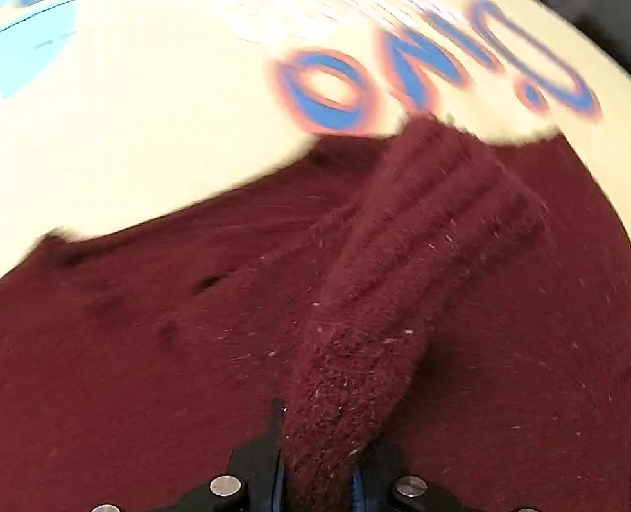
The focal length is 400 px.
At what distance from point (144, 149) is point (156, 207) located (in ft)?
0.154

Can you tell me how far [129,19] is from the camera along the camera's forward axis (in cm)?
30.1

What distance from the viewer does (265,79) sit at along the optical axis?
0.786 feet

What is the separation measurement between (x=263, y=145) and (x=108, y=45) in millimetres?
209

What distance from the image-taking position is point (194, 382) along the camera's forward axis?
13.0 centimetres

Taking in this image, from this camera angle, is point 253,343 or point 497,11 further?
point 497,11

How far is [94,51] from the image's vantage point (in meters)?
0.275

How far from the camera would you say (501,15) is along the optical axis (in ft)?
1.093

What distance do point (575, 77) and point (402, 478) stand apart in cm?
37.4

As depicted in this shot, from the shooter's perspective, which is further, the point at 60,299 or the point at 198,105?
the point at 198,105

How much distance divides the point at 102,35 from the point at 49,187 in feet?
0.631

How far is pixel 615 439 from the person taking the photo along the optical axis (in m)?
0.111

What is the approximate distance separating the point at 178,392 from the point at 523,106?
0.276 m

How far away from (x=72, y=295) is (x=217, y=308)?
0.207 feet

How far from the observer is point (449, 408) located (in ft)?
0.392

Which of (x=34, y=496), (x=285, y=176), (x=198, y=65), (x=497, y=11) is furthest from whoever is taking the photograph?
(x=497, y=11)

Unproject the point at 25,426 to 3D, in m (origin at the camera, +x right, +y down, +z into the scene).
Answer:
(-0.117, 0.064, 0.116)

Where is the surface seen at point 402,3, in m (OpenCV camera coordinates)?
(0.080, -0.243, 0.315)

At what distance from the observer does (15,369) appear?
0.410 ft

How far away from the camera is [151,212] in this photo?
0.187 metres

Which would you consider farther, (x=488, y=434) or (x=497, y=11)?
(x=497, y=11)

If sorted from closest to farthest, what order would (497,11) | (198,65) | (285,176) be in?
(285,176)
(198,65)
(497,11)

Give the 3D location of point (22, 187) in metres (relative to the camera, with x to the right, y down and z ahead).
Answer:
(-0.186, -0.051, 0.200)
